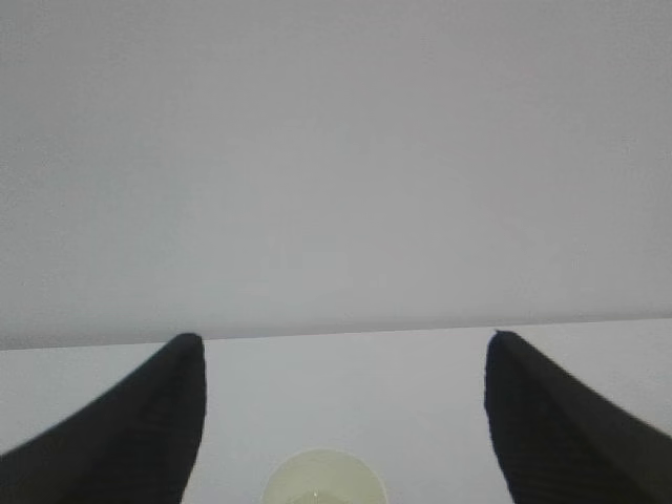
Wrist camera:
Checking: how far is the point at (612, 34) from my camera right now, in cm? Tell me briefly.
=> The z-distance from the camera to the point at (612, 34) is 50.9 centimetres.
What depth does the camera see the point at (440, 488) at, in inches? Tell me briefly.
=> From the viewpoint of this photo, the point at (440, 488) is 15.1 inches away.
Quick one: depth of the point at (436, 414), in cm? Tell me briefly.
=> In this image, the depth of the point at (436, 414) is roughly 46.1 centimetres.
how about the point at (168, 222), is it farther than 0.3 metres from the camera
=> Yes
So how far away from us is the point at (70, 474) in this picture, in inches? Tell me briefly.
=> The point at (70, 474) lies at roughly 2.6 inches from the camera.
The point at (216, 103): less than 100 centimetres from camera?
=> Yes
